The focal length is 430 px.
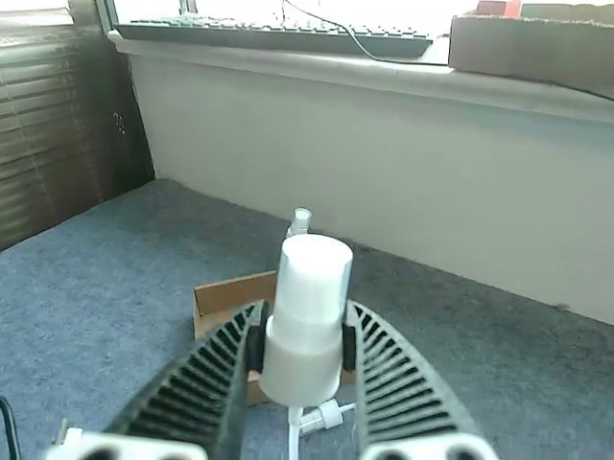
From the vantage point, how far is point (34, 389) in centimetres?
44.6

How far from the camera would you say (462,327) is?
0.501m

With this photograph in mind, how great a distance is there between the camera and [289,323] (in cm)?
11.9

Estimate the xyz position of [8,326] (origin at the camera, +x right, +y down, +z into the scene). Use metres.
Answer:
(-0.374, 0.115, 0.521)

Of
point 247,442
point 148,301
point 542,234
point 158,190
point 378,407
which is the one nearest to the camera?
point 378,407

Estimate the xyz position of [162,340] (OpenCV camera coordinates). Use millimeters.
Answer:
(-179, 126, 498)

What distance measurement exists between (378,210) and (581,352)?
0.290 meters

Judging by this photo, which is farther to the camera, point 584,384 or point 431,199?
point 431,199

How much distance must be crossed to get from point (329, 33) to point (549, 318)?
1.381 ft

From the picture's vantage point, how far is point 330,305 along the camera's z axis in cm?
11.8

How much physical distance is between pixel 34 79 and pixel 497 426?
750mm

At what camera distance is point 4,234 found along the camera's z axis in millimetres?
668

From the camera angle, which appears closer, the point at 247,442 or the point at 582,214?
the point at 247,442

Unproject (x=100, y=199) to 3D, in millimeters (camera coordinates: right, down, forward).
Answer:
(-396, -56, 788)

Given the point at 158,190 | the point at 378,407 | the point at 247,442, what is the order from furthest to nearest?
the point at 158,190 > the point at 247,442 > the point at 378,407

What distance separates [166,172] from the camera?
839 millimetres

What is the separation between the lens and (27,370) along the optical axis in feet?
1.529

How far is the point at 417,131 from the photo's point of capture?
0.519 metres

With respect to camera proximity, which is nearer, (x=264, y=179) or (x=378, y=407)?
(x=378, y=407)

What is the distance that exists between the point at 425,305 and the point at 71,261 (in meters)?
0.500

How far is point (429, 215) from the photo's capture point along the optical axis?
0.564 m

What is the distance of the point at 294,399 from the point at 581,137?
0.428 meters

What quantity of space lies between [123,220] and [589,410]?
26.79 inches
